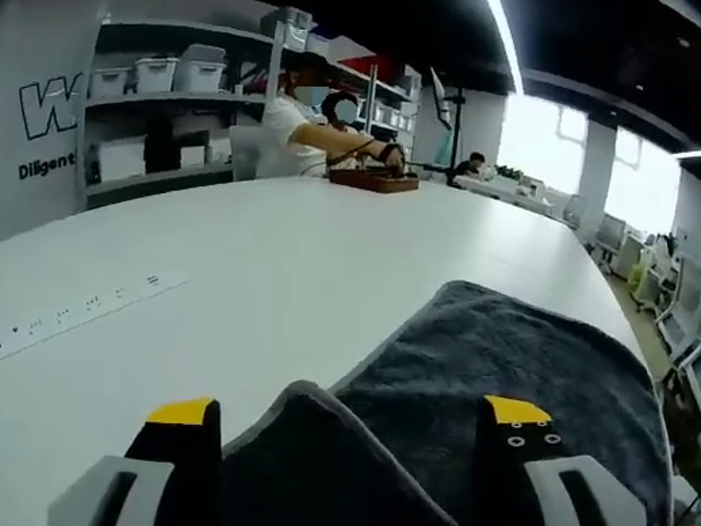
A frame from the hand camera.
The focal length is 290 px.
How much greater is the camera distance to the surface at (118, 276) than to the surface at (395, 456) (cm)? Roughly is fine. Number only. 15
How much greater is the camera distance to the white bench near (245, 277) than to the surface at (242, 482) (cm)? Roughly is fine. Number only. 22
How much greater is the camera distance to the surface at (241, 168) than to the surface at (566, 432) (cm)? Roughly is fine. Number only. 127
